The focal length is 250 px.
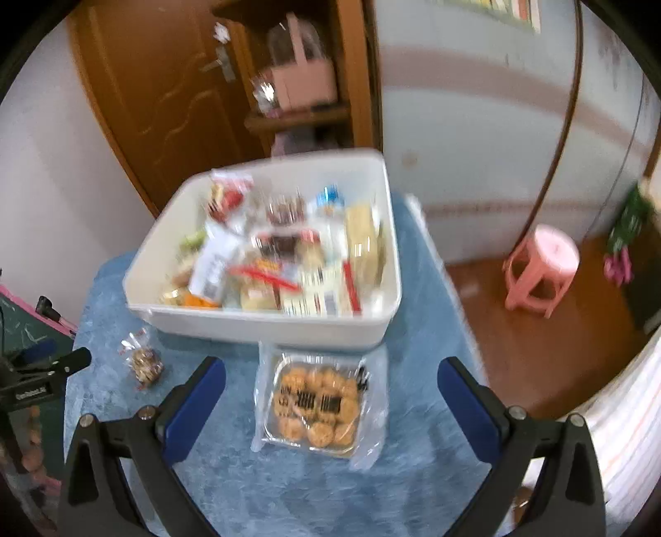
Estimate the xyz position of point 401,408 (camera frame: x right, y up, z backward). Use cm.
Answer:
(6.6, -11.6, -21.0)

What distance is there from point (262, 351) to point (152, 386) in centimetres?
17.5

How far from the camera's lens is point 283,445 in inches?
7.20

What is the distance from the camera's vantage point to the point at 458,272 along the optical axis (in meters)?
1.074

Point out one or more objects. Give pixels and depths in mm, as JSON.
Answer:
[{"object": "plastic bag", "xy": [315, 407], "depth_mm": 191}, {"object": "pink stool", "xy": [540, 265], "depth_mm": 720}]

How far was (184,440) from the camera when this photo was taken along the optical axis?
0.065m

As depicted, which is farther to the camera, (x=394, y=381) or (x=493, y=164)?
(x=493, y=164)

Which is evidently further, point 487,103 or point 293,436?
point 487,103

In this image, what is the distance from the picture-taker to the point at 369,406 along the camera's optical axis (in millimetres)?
190

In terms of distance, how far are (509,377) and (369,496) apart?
92.3cm

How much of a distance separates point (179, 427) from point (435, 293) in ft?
0.903

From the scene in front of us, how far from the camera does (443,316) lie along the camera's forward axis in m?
0.258

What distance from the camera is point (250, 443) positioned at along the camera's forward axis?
8.09 inches

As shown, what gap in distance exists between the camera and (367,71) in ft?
1.327

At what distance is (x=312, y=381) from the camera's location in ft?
0.679

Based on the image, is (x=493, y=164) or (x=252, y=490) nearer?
(x=252, y=490)

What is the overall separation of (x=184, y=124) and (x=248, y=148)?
385mm

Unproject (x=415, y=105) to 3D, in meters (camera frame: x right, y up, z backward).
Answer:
(0.214, 0.454, -0.495)
